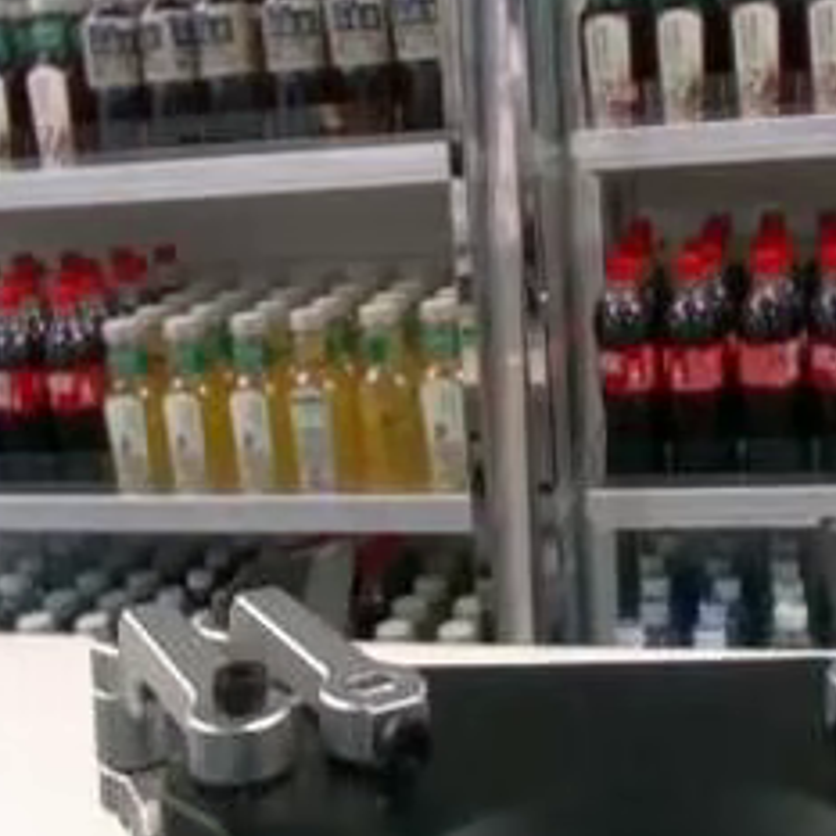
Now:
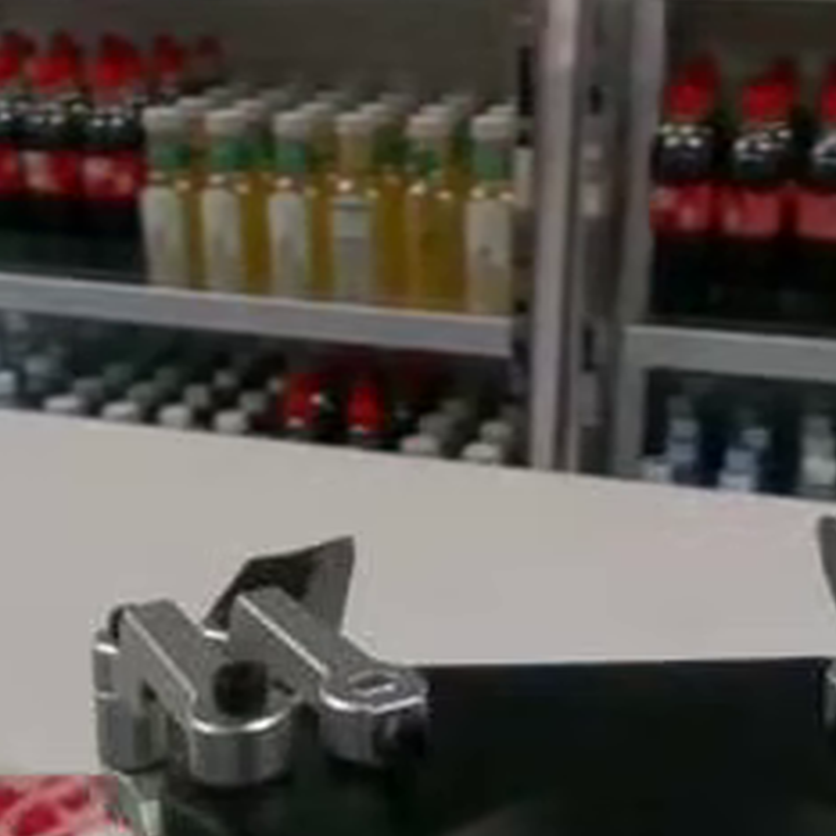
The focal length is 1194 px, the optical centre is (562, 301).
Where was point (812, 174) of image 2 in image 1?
[749, 325]
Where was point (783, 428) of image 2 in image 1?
[752, 578]
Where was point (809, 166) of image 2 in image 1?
[745, 318]
